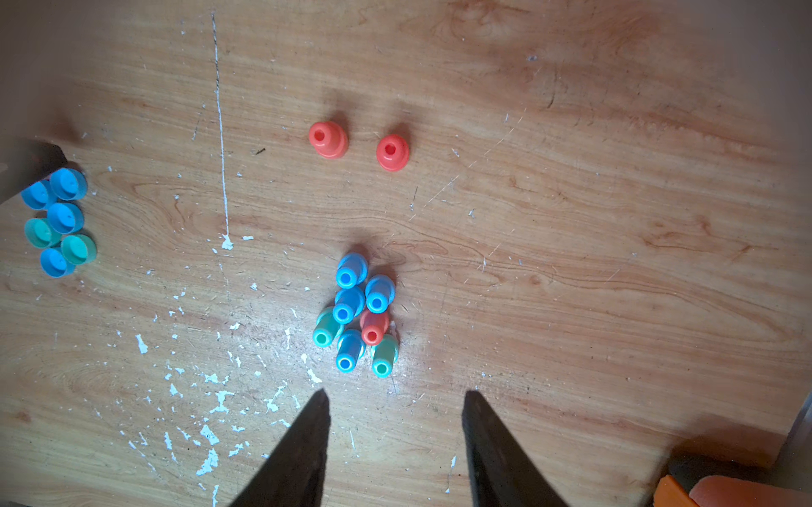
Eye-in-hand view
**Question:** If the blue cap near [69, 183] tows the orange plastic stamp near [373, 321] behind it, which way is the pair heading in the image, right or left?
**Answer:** left

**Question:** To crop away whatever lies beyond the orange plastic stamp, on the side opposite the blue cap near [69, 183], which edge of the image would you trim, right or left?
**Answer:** right

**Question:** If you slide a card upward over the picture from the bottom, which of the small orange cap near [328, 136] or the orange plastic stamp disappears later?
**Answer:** the small orange cap

